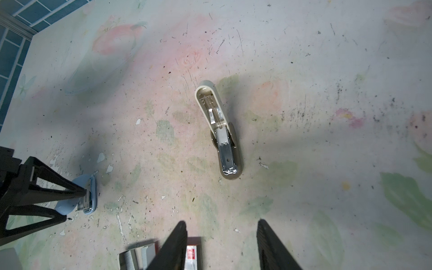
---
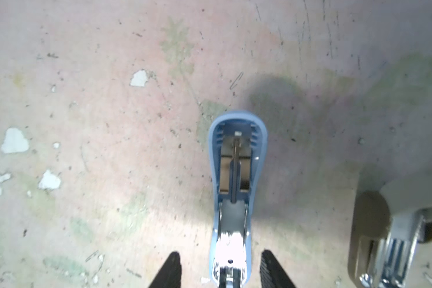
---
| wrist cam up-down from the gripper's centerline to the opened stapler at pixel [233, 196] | 1.3 cm up |
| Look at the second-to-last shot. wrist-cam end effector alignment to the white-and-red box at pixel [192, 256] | 3.0 cm to the left / 10.5 cm down |
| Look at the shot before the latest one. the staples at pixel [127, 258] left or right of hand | Left |
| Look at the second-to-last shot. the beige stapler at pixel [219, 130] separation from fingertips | 11.7 cm |
